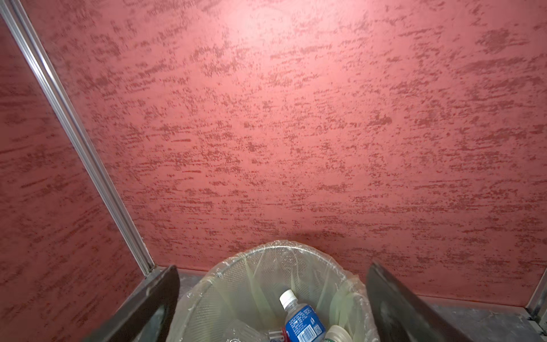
the blue-labelled bottle horizontal side vs hand ... Right.
lateral correction for the white cap near (287, 297) ... Right.
the blue-labelled bottle depth along approach from the jaw tips ... 116 mm.
